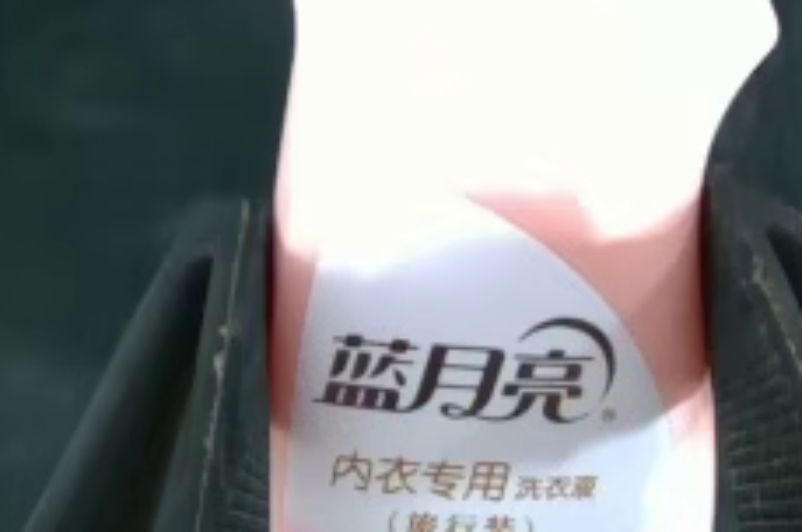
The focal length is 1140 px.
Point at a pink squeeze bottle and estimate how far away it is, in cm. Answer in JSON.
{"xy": [530, 1], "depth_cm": 10.4}
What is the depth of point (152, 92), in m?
0.17
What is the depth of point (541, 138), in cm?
10.5
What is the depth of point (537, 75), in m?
0.10
